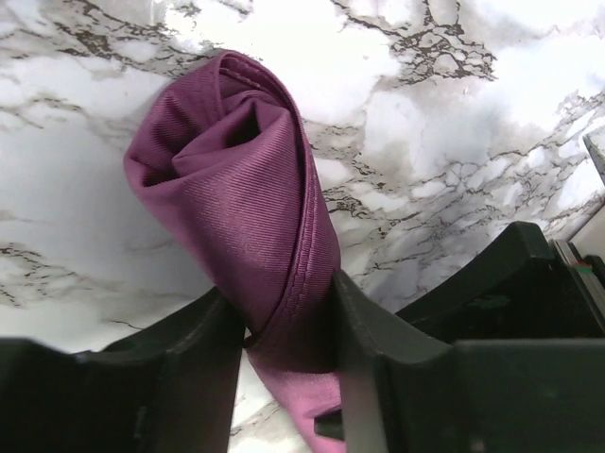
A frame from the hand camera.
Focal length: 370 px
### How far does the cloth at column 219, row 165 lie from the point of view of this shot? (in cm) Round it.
10

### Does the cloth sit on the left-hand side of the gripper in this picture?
Yep

